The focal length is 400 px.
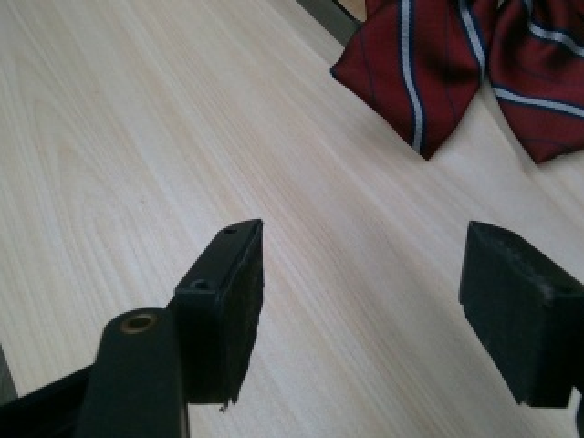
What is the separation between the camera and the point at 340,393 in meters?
0.163

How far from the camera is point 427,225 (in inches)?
6.88

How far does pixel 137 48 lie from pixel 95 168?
80 millimetres

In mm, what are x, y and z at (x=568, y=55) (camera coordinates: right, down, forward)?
(130, -77, 175)

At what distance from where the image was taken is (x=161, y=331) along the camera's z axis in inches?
2.66

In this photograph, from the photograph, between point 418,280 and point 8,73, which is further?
point 8,73

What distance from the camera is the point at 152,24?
0.823 feet

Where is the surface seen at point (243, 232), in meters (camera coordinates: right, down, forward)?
(-0.011, 0.003, 0.095)

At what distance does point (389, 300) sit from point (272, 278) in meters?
0.054

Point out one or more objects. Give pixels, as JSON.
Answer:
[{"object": "striped bow tie", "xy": [495, 70]}]

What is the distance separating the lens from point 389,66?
0.559 ft

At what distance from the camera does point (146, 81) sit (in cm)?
23.8

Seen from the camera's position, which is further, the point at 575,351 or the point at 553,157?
the point at 553,157

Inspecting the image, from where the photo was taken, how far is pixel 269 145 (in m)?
0.206

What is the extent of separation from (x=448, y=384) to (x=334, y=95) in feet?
0.479

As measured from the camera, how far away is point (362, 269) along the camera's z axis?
176mm

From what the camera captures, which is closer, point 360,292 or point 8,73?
point 360,292

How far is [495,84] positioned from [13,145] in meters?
0.268
